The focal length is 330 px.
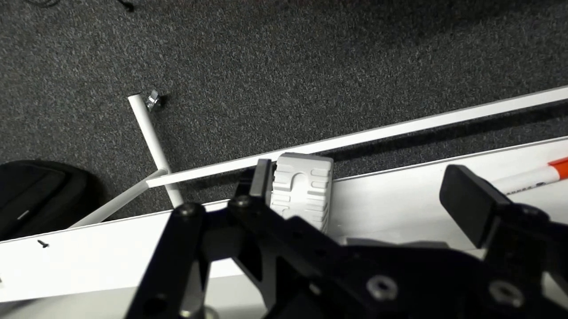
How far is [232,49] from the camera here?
3.219 ft

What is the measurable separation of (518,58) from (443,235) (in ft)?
2.423

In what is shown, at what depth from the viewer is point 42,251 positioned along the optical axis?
0.498 meters

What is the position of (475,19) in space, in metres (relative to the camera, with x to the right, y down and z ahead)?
(0.489, -0.363, 0.830)

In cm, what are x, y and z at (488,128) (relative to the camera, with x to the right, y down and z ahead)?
(57.4, -9.0, 91.0)

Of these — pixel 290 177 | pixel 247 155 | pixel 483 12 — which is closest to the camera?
pixel 290 177

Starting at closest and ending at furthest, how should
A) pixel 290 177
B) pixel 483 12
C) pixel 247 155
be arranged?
pixel 290 177, pixel 483 12, pixel 247 155

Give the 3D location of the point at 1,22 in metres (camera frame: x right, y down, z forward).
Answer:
(-0.970, -0.476, 1.111)

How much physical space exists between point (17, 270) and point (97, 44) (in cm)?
80.7

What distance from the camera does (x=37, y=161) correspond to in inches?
49.79

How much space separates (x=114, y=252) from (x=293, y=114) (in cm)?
67.3

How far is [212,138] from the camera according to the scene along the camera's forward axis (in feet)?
3.599

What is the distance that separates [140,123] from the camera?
3.316 feet

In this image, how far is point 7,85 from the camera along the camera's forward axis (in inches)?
46.85

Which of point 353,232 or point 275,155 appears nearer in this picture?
point 353,232

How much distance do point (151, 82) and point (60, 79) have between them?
358mm

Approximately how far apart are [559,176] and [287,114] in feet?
2.541

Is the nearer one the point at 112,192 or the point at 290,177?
the point at 290,177

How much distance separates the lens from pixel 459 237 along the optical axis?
1.144 feet

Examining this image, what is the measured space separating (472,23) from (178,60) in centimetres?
84.5

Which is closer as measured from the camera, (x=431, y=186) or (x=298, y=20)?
(x=431, y=186)

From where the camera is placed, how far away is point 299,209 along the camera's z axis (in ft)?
0.942

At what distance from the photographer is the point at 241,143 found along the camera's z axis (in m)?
1.083
